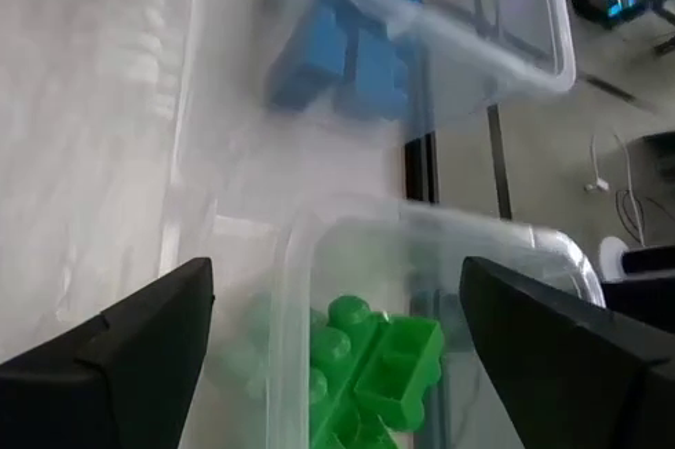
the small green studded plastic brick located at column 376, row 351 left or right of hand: Right.
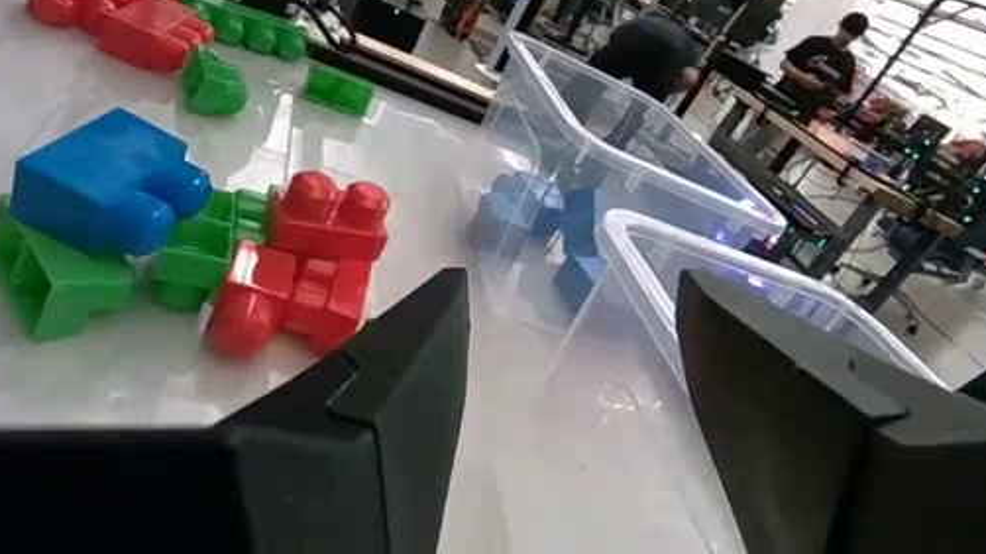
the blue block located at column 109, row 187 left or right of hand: Left.
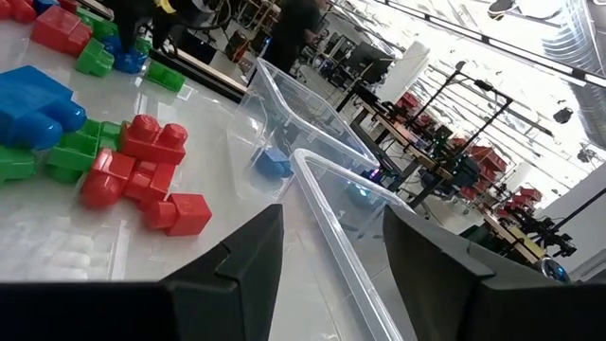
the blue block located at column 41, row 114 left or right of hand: Left.
